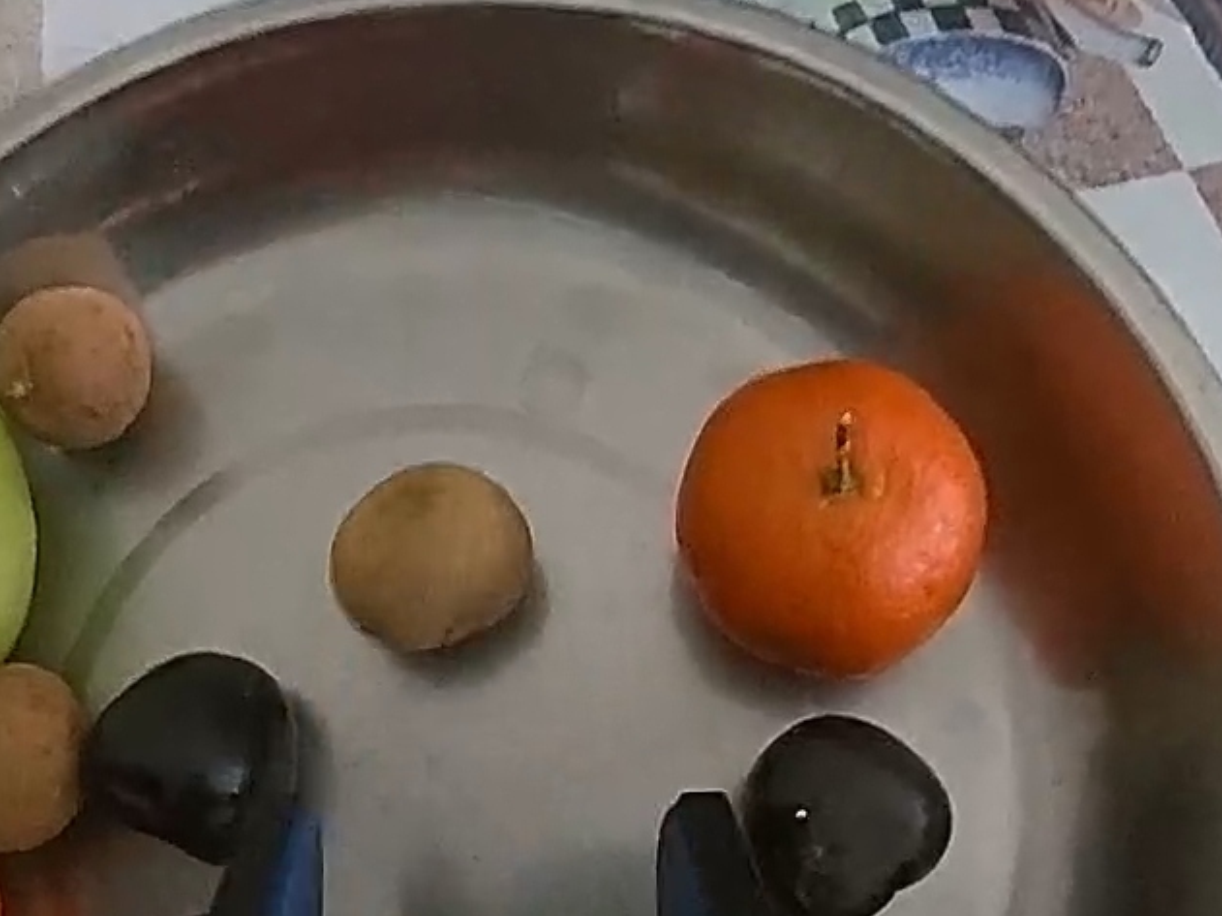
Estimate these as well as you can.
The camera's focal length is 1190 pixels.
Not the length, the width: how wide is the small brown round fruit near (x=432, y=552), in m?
Approximately 0.028 m.

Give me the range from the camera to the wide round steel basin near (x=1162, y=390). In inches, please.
Estimated at 5.2 in.

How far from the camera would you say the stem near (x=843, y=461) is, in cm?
Maybe 13.5 cm.

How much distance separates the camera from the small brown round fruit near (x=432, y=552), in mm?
Close to 153 mm.

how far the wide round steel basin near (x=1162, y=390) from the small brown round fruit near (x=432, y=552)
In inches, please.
About 3.8 in apart.

